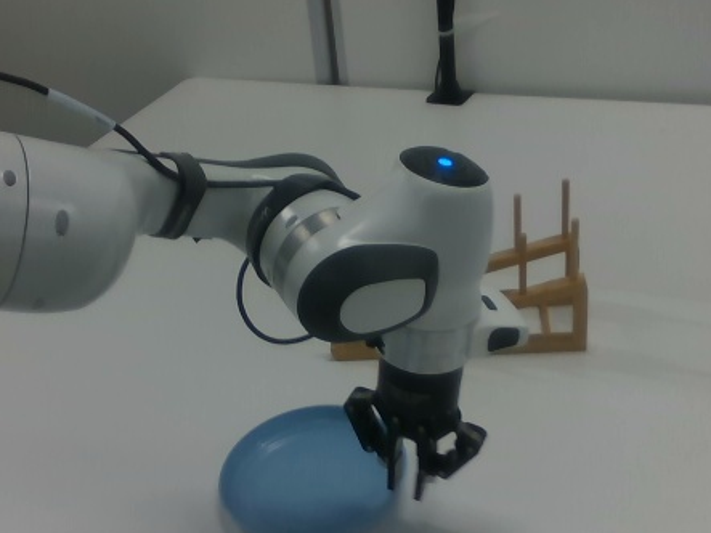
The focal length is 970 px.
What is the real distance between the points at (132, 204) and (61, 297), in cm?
7.5
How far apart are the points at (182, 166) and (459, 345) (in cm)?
26.6
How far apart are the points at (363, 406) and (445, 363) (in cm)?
13.3
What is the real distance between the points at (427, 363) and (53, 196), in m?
0.353
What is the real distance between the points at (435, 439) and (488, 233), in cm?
22.2
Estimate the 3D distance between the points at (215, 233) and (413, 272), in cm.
16.8
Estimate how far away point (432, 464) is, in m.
0.904
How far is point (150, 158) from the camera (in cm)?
70.7
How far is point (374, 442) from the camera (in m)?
0.919
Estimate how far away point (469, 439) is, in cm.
86.7
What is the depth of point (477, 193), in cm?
71.7
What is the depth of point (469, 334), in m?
0.795
